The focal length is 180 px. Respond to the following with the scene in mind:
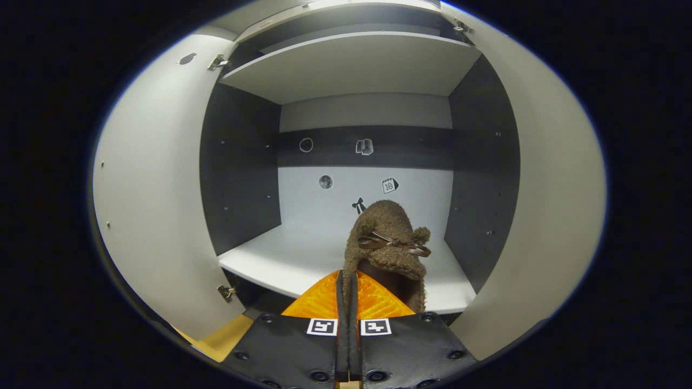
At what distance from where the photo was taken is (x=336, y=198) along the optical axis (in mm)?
472

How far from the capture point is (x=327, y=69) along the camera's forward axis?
26.2 centimetres

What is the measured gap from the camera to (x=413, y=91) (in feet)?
1.140

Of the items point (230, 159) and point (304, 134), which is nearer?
point (230, 159)

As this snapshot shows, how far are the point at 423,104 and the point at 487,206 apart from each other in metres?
0.332

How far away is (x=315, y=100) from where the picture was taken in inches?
16.90

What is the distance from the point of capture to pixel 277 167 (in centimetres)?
49.4

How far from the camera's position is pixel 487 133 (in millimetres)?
188

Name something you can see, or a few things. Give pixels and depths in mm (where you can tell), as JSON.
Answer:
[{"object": "ribbon bow", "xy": [390, 246]}, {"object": "open grey-and-white shoe cabinet", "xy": [238, 162], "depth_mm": 336}]

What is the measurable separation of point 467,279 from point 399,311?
25.3 centimetres

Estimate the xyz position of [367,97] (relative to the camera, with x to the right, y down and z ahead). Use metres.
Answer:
(0.055, -0.312, 0.394)

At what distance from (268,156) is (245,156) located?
0.098 metres

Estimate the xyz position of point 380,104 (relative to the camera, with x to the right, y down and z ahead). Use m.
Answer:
(0.088, -0.285, 0.389)

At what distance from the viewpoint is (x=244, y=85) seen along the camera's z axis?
0.264 metres

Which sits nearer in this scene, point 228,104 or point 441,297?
point 441,297

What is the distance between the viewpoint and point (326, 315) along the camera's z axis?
0.073 meters

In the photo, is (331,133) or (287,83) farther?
(331,133)

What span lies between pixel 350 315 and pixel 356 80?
1.505 feet
